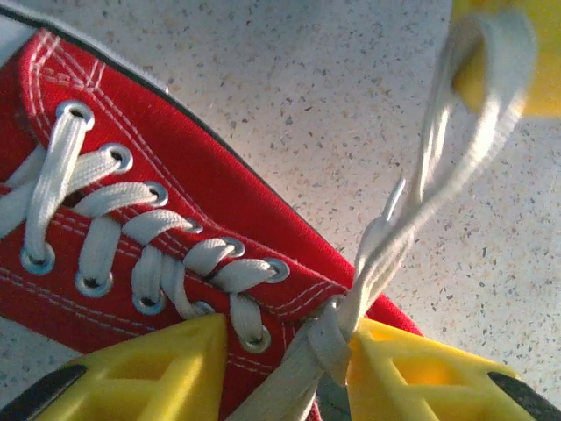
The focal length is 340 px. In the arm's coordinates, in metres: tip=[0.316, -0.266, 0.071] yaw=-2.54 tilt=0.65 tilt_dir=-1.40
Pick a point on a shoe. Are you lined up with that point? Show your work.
Shoe: pixel (138, 228)
Where the gripper would land, going straight down: (285, 335)
Gap right in the picture ≈ -0.040 m
Gap up in the picture ≈ 0.029 m
Picture right, in the arm's axes = (cos(yaw), sin(yaw)) = (cos(-2.54), sin(-2.54)) = (-0.824, -0.566)
Picture up, in the arm's axes = (-sin(yaw), cos(yaw)) = (0.566, -0.824)
Move = gap right · picture right + gap up · picture up = -0.040 · (-0.824, -0.566) + 0.029 · (0.566, -0.824) = (0.049, -0.001) m
Goal = tip + move = (0.316, -0.266) + (0.049, -0.001) = (0.365, -0.267) m
Distance to move = √(0.049² + (-0.001)²) = 0.049 m
Lined up (within 0.02 m)? 0.049 ≥ 0.02, so no
